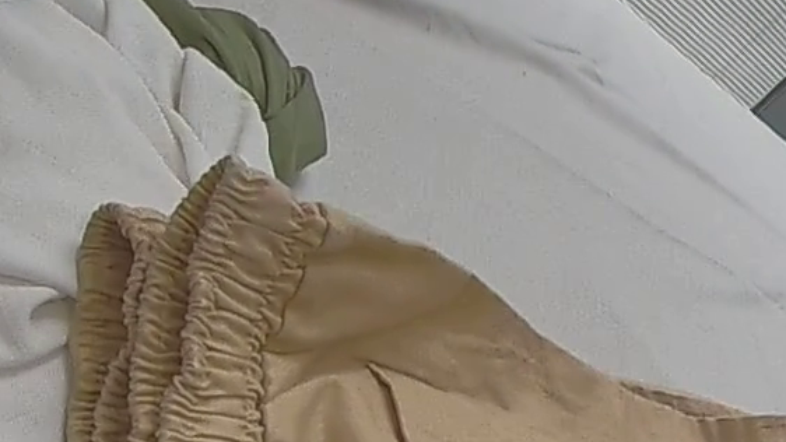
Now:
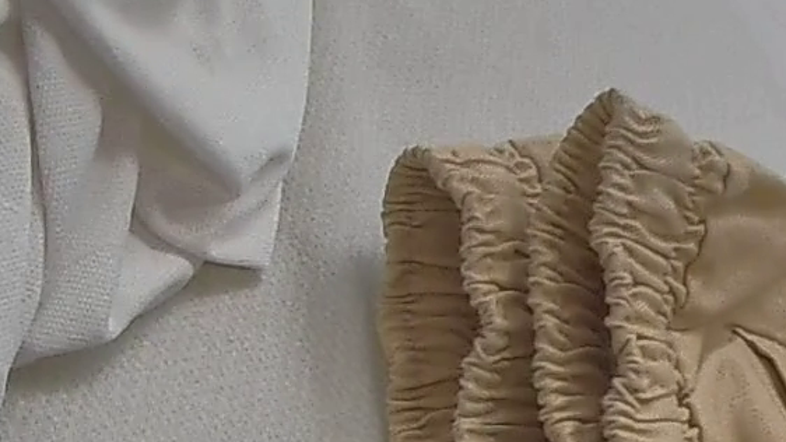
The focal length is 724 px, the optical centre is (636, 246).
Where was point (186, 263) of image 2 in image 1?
out of view
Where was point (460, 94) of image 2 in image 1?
out of view
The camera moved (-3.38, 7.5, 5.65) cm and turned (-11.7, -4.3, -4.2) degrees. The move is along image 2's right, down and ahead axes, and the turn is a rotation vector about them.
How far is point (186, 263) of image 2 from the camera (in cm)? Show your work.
In image 1: out of view, so can't triangulate
Estimated depth ≈ 11.5 cm
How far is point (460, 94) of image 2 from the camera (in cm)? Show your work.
In image 1: out of view, so can't triangulate
Estimated depth ≈ 19.5 cm
